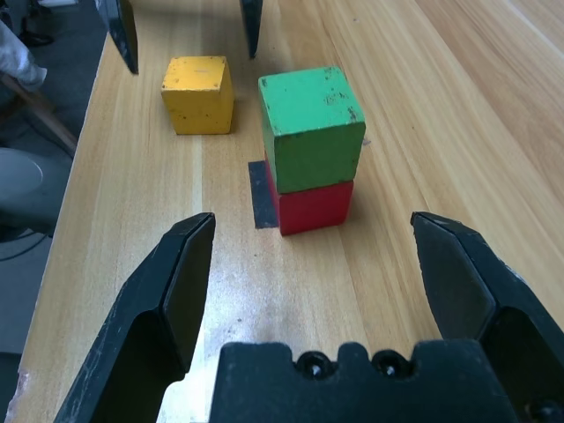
Is the spot at (x=66, y=64) less than 300 centimeters out from the lens?
yes

How far off is the spot at (x=394, y=138) from whoever took this picture?
24.7 centimeters

What's the as-the-crow-flies distance from the spot at (x=394, y=138) to the spot at (x=92, y=288)?
21.5 centimeters

Please report the distance between the lens and the spot at (x=233, y=40).
32.0 centimeters

For my depth test, please say which of the spot at (x=17, y=102) and the spot at (x=92, y=288) is the farther object.
the spot at (x=17, y=102)

How do the spot at (x=537, y=146) and the spot at (x=525, y=48) compare, which is closer to the camera?
the spot at (x=537, y=146)

If you measured straight from the spot at (x=537, y=146) to the spot at (x=66, y=64) with a ruler, what would you get?
173.5 centimeters

